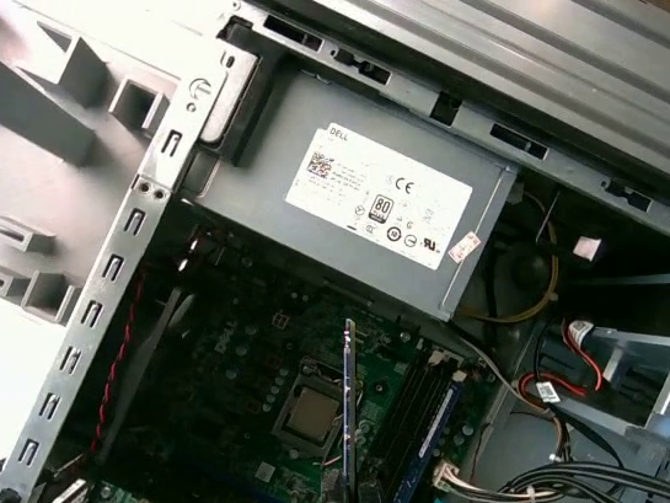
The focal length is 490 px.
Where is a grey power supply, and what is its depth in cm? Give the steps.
Pixel: (348, 181)
Endpoints: (255, 136), (480, 243)
Apparent size = sqrt((480 - 255)^2 + (243 - 136)^2) = 249 px
True size: about 11.6 cm
Distance = focal length * true size / apparent size = 490 * 11.6 / 249 = 22.8 cm
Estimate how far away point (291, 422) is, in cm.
36.3
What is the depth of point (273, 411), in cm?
36.7
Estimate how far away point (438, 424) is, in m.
0.348
